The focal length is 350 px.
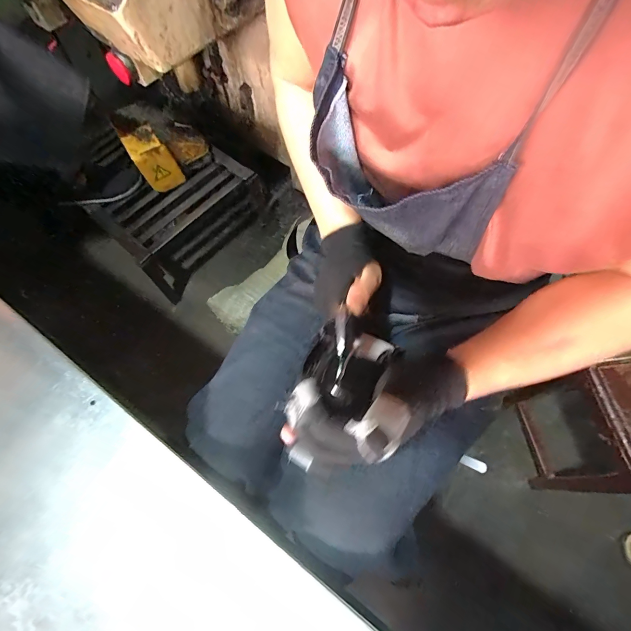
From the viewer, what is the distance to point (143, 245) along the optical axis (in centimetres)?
105.9

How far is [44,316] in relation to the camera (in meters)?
1.02

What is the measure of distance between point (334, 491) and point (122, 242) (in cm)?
99.0

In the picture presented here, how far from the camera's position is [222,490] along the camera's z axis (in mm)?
371

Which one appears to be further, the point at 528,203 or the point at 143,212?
the point at 143,212

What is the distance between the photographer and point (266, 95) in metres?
1.12

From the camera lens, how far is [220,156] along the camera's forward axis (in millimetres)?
1153

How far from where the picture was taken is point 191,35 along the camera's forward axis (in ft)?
2.37

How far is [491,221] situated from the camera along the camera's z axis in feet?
0.94

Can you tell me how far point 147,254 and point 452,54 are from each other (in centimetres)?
102.0

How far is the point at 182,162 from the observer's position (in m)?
1.10

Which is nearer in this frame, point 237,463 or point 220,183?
point 237,463

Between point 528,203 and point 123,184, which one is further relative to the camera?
point 123,184

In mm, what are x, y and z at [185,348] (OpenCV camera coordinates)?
(-473, 123, 1266)

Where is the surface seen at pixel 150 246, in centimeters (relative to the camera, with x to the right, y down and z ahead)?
(-49.9, -20.9, 106.0)

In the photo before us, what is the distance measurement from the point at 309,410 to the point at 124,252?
47.79 inches

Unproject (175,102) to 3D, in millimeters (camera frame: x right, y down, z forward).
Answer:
(-457, -691, 1145)

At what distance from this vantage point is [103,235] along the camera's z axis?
1.18 meters

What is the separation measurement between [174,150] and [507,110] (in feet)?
3.60

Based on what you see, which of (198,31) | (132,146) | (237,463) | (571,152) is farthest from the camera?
(132,146)

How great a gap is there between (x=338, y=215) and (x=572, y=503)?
1141mm

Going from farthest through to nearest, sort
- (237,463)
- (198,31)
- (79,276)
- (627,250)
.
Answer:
(79,276) → (198,31) → (237,463) → (627,250)

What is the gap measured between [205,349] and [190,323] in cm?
11.0
